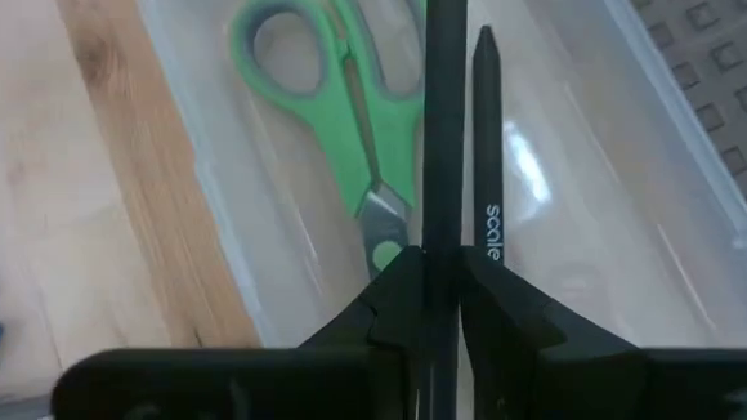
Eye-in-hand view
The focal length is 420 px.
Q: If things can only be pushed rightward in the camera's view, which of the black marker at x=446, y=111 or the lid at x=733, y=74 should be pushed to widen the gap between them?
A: the lid
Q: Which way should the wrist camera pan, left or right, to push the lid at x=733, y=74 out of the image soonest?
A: left
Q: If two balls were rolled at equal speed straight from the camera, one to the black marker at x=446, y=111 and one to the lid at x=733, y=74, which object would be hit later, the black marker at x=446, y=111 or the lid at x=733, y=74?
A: the lid
